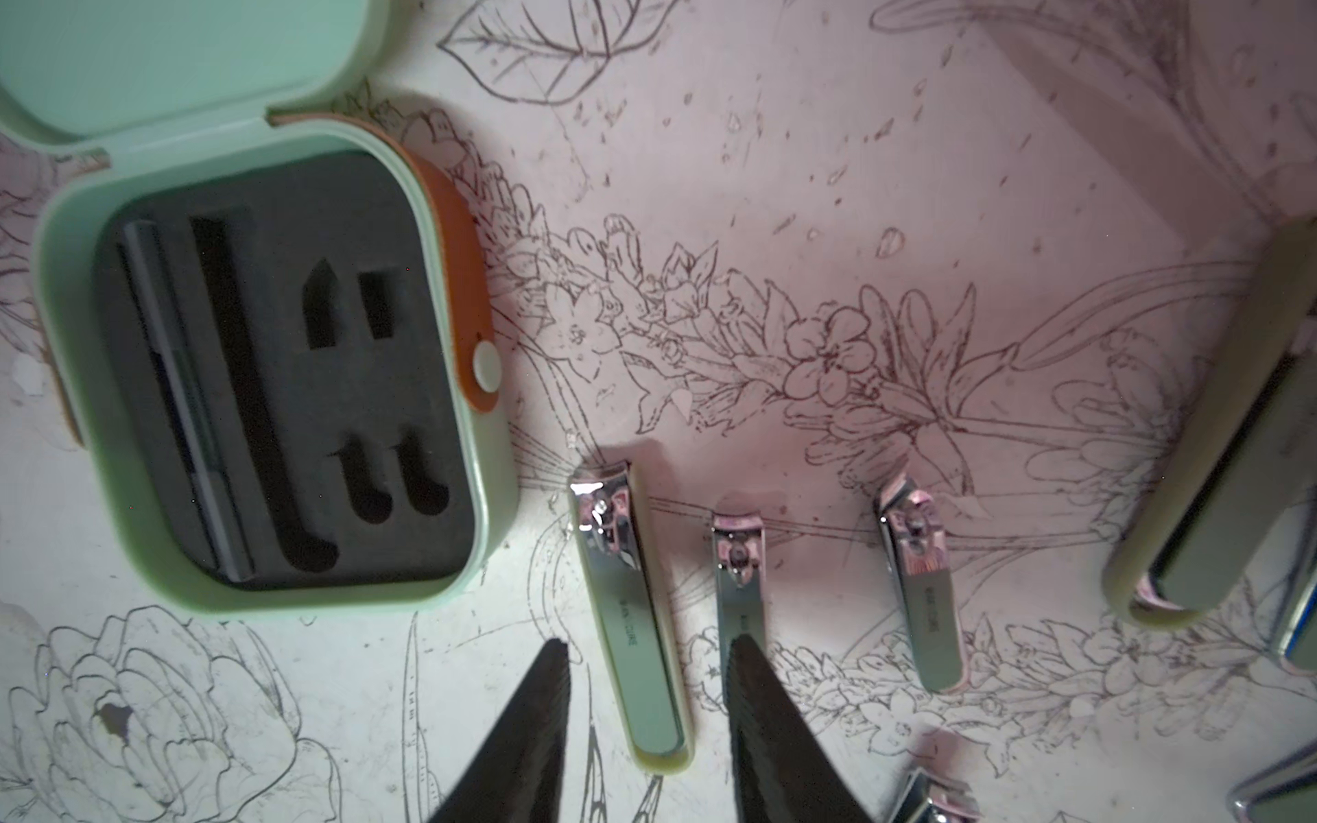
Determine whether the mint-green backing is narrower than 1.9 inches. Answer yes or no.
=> yes
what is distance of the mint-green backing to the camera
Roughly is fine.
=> The distance from the camera to the mint-green backing is 5 inches.
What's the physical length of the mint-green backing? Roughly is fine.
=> Lengthwise, the mint-green backing comes in at around 3 inches.
